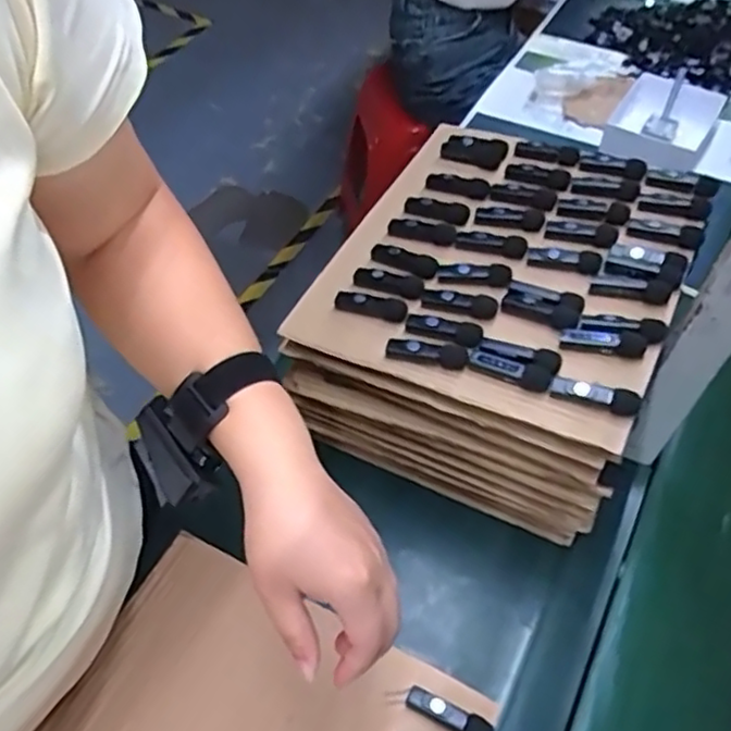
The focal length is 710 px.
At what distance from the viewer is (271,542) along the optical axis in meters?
0.397

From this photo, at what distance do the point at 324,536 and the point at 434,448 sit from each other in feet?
0.830

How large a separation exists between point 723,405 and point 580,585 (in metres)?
0.286

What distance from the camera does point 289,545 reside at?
39.4cm

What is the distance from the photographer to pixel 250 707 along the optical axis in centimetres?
53.8

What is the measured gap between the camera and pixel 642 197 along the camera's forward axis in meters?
0.671

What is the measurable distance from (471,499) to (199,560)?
0.257 meters

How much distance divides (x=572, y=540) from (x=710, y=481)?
0.270 metres

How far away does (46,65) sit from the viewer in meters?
0.271

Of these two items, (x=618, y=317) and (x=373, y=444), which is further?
(x=373, y=444)

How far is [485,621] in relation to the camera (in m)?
0.623

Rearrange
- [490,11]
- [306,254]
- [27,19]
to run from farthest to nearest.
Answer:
[306,254] > [490,11] > [27,19]

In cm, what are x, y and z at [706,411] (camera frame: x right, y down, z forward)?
(38.2, 5.2, 79.0)

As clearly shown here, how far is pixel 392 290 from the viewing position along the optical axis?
0.628m

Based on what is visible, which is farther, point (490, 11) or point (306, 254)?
point (306, 254)

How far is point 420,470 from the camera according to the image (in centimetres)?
67.6

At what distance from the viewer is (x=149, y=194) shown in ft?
1.395

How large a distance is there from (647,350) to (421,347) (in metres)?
0.180

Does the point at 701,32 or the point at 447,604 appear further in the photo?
the point at 701,32

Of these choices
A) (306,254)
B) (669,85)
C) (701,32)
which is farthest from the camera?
(306,254)

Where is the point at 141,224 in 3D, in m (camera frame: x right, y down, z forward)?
(-0.135, -0.085, 0.426)

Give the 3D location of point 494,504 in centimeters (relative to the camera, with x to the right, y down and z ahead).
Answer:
(12.0, 12.9, 65.9)

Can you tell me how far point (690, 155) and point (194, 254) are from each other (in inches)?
29.95
